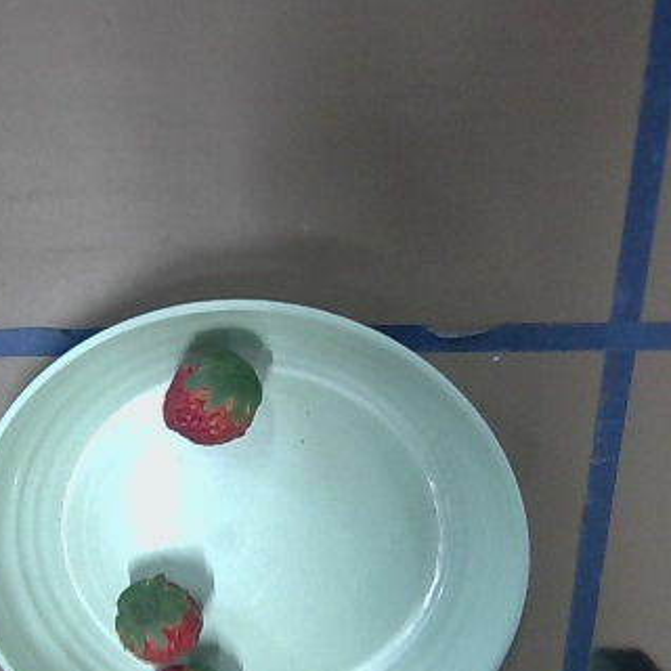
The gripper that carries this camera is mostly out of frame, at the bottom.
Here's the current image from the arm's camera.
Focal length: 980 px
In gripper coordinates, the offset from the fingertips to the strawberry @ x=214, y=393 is 1.7 cm left, 1.9 cm up and 15.7 cm forward.
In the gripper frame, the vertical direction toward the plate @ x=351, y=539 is down.
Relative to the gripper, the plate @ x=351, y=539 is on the right.
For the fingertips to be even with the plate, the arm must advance 19.2 cm.
